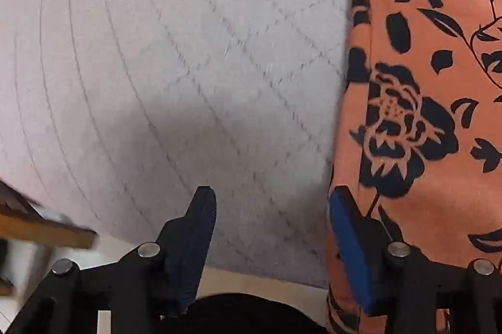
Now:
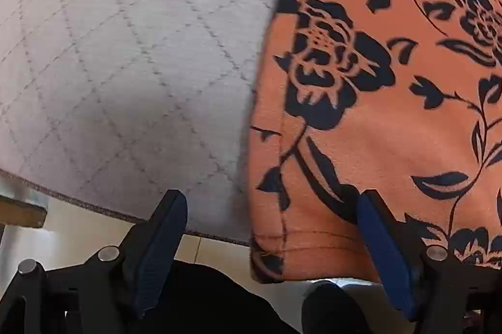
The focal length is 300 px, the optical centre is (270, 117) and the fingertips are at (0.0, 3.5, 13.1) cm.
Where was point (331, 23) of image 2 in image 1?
[399, 90]
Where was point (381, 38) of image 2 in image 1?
[445, 101]
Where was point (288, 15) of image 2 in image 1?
[360, 85]
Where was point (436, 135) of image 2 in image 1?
[492, 195]
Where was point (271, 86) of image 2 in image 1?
[347, 160]
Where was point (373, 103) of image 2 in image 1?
[438, 171]
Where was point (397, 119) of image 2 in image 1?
[459, 184]
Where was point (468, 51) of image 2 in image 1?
out of view
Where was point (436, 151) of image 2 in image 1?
[491, 210]
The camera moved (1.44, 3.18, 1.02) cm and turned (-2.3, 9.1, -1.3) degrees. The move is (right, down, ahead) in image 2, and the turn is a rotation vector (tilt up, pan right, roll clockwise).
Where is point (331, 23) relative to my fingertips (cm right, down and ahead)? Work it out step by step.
In image 1: (399, 90)
Lens distortion: small
With the camera's turn undone = (399, 90) rotated by (2.3, -9.1, 1.3) degrees = (347, 82)
Parallax in y = 82 - 23 = 59 px
Pixels from centre = 82 - 117 = -35 px
Depth = (focal length × move down - pixels from centre × move ahead) / parallax = (300 × 3.18 - (-35) × 1.02) / 59 = (954 - (-35.7)) / 59 = 989.7 / 59 = 16.8 cm
Right of the camera ≈ 3.6 cm
Down from the camera ≈ -5.6 cm
From the fingertips = (right, down, depth) - fingertips = (3.6, -5.6, 16.8) - (0.0, 3.5, 13.1) = (3.6, -9.1, 3.7) cm
Would the fingertips close on that exact spot? no
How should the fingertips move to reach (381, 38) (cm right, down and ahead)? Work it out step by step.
In image 1: (445, 101)
Lens distortion: too large to triangulate
Depth ≈ 16.0 cm
Right of the camera ≈ 6.4 cm
Down from the camera ≈ -4.6 cm
From the fingertips = (right, down, depth) - fingertips = (6.4, -4.6, 16.0) - (0.0, 3.5, 13.1) = (6.4, -8.1, 2.9) cm
Would the fingertips close on that exact spot? no
